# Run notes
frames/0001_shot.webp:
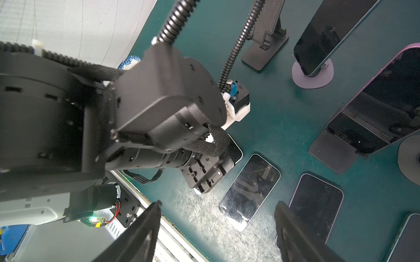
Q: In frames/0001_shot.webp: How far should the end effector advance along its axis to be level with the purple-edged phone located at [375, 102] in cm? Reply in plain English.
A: Ignoring sideways offset, the purple-edged phone located at [375, 102] is ahead of the fingertips along the tool axis by 11.9 cm.
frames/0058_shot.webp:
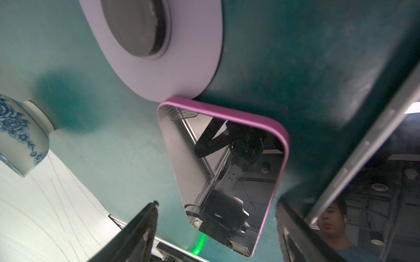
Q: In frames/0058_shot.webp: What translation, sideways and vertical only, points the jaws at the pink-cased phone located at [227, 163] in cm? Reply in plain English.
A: Lining up the fingers on the pink-cased phone located at [227, 163] means moving them 0.7 cm right and 2.9 cm up.
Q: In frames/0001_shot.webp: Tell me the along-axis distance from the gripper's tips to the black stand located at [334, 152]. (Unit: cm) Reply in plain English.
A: Looking down the gripper's axis, the fingertips are behind the black stand located at [334, 152] by 16.8 cm.
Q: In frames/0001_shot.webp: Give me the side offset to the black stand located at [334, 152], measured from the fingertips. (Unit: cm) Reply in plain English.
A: The lateral move that lines the hand up with the black stand located at [334, 152] is 22.8 cm right.
